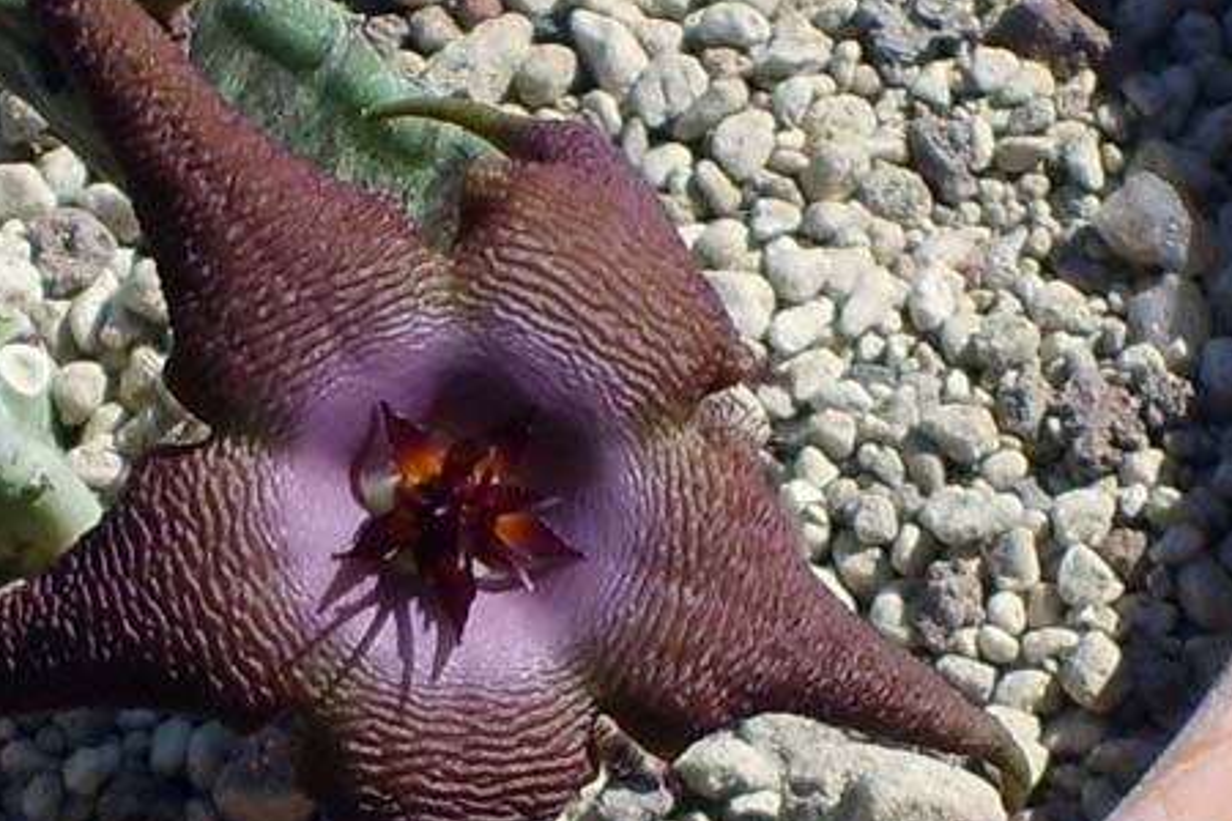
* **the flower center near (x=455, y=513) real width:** 12 mm.
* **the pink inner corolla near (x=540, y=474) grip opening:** 21 mm.
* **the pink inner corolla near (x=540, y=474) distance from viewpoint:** 304 mm.
